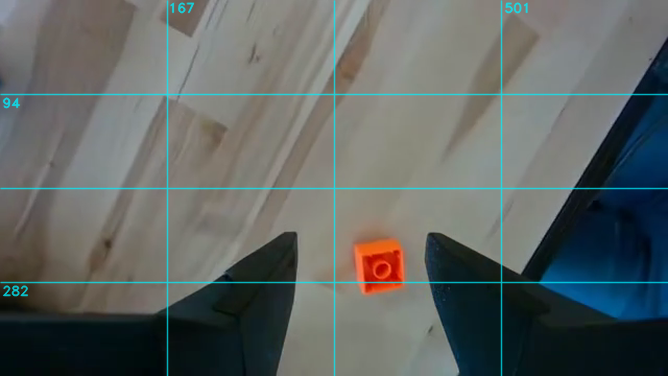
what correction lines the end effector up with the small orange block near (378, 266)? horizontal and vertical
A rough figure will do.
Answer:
Right: 2cm; down: 9cm.
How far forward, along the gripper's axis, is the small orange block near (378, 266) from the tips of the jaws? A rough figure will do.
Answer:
13cm.
